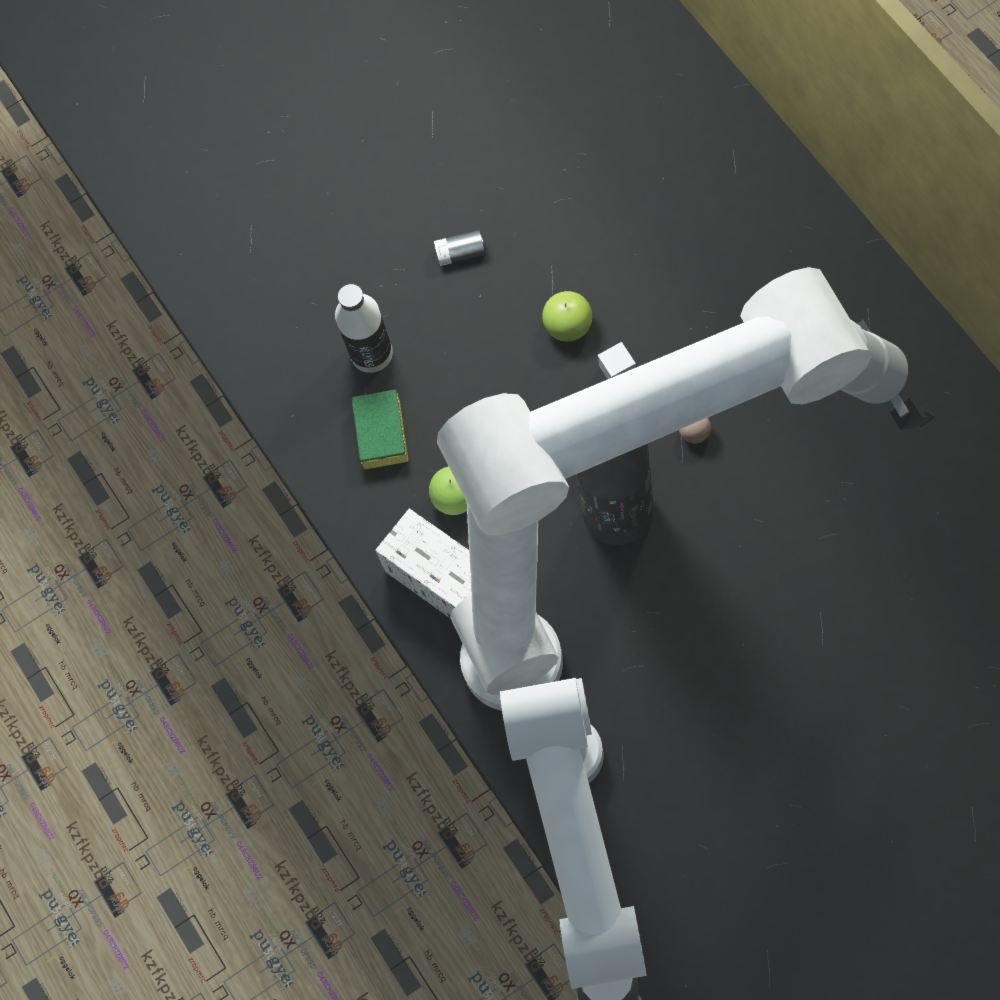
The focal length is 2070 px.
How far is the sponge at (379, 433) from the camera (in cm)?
266.5
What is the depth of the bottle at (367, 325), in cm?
255.1
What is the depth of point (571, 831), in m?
1.83
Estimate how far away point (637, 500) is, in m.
2.43
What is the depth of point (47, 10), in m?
2.92
